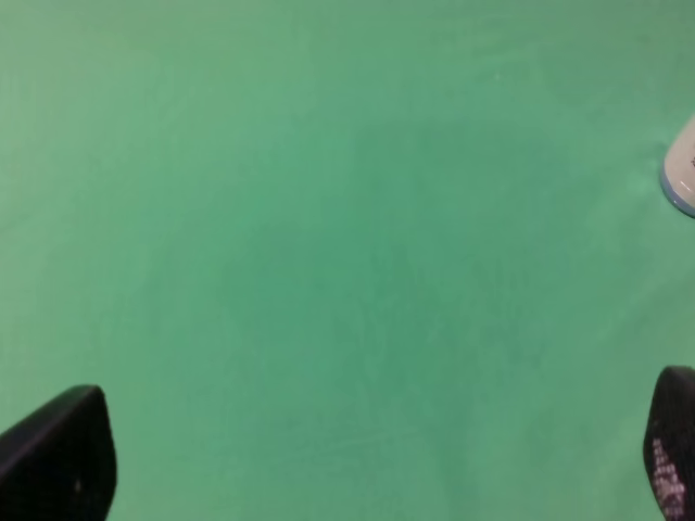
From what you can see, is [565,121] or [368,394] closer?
[368,394]

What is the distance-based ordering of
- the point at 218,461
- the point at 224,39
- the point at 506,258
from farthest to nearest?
the point at 224,39
the point at 506,258
the point at 218,461

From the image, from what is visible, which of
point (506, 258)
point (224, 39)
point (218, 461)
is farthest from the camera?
point (224, 39)

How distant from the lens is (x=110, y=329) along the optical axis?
36.1cm

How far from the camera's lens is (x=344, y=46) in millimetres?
480

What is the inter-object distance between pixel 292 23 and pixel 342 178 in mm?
142

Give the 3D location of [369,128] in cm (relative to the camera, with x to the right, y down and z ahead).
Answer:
(1.1, -9.2, 44.5)

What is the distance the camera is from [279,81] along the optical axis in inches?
18.02

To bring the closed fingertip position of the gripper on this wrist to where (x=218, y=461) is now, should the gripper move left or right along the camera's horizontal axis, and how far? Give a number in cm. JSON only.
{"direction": "left", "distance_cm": 7.1}

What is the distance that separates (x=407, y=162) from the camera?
1.421 ft

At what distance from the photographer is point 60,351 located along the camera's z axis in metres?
0.353

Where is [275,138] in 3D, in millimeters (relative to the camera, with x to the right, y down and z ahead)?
(-51, -83, 434)

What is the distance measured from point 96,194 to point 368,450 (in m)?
0.223

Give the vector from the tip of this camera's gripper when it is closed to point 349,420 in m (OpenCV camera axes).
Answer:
(-0.006, 0.052, 0.222)

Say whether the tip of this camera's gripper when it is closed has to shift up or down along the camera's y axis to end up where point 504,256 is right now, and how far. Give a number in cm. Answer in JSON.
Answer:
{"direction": "up", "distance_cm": 3.5}

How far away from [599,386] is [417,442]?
4.24 inches

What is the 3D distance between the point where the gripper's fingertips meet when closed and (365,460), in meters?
0.224

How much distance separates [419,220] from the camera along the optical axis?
411mm

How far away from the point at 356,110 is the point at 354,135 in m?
0.022

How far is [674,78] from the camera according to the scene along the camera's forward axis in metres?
0.489

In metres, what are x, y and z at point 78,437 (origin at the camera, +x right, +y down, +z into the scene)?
(-0.046, 0.029, 0.112)

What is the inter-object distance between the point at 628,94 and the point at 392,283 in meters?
0.237

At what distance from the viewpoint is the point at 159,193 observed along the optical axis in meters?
0.406

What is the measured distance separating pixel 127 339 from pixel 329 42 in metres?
0.257

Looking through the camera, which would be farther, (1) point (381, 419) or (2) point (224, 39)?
(2) point (224, 39)

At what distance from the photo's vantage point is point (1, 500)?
9.2cm

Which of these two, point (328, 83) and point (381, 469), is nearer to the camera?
point (381, 469)
